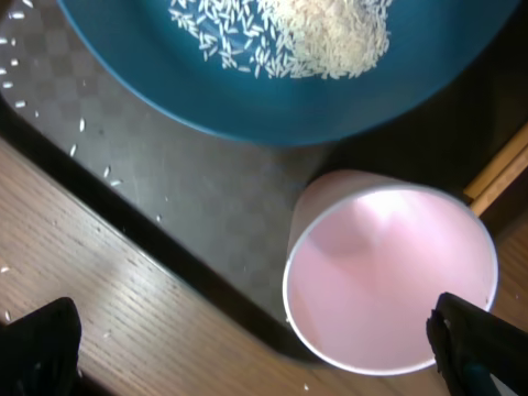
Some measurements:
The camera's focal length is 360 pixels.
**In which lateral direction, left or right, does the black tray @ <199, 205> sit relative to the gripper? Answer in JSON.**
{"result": "left"}

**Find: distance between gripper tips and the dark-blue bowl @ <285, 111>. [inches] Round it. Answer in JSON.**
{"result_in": 5}

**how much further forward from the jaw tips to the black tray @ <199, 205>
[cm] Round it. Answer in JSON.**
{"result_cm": 12}

